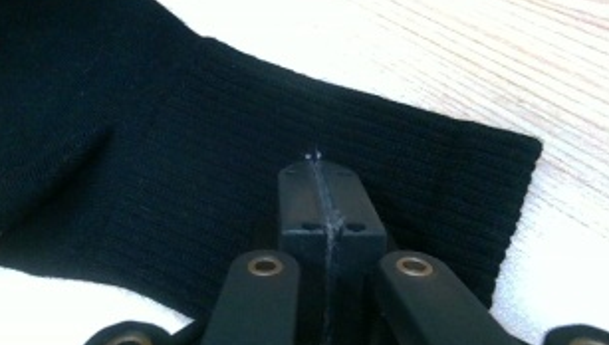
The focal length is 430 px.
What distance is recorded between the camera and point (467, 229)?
0.102 m

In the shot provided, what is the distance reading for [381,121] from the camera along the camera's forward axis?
0.122m

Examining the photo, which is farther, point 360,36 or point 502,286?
point 360,36

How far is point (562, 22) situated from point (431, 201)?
81mm

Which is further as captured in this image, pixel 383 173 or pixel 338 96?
pixel 338 96

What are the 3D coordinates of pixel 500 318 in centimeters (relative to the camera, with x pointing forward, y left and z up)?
(10.6, -4.7, -3.5)

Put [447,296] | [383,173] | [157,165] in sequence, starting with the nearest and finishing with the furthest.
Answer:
[447,296] < [383,173] < [157,165]

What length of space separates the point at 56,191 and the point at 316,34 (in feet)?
0.298

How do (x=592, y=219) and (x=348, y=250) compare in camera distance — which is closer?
(x=348, y=250)

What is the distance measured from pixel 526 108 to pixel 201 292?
0.329 feet

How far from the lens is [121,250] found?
0.111 metres

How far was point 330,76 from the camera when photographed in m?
0.130

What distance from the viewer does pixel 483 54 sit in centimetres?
13.1

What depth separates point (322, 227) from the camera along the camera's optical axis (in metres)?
0.077

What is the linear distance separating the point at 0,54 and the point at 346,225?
0.436 ft

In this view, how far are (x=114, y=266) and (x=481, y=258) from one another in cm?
9.3

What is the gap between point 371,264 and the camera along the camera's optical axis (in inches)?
3.04

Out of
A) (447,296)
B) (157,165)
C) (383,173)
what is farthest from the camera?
(157,165)

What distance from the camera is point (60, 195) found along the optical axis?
0.119 m

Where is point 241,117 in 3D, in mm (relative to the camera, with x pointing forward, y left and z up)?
(123, 18, 16)

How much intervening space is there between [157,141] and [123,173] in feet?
0.043

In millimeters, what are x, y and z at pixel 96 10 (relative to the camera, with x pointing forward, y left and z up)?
(141, 71, 55)

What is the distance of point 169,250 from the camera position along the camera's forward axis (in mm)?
111
